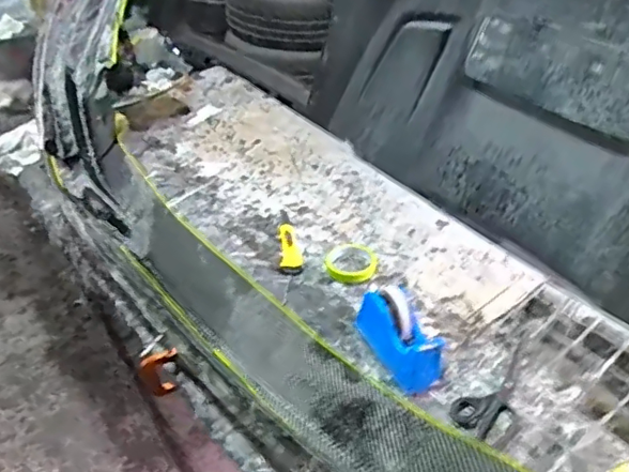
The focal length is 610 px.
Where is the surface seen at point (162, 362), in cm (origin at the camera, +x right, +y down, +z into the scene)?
(-24.6, 20.4, 96.6)

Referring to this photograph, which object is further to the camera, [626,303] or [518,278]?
[626,303]

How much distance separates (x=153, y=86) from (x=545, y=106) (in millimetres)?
1139

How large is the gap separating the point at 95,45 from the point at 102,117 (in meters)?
0.212

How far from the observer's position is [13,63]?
5.437 ft

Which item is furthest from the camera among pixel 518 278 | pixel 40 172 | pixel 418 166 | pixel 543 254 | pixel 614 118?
pixel 418 166

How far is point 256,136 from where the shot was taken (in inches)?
62.21

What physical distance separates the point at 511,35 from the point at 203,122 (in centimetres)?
94.7

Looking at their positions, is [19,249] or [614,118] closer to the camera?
[614,118]

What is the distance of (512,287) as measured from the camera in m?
1.087

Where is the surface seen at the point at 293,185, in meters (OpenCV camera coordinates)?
(-0.049, -0.115, 1.395)

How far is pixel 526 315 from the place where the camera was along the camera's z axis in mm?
1042

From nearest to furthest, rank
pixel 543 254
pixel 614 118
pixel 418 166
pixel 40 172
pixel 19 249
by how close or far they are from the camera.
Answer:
pixel 40 172 → pixel 614 118 → pixel 543 254 → pixel 418 166 → pixel 19 249

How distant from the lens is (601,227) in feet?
5.704

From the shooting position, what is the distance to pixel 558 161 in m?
1.848

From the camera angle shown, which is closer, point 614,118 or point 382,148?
point 614,118

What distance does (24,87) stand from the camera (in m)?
1.744

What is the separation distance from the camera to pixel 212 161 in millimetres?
1519

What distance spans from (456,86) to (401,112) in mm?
234

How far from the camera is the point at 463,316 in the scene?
104.6cm

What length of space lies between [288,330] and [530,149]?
1.261 metres

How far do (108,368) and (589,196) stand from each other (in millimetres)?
1560

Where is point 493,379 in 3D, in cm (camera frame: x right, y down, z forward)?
(27.2, 21.9, 93.1)
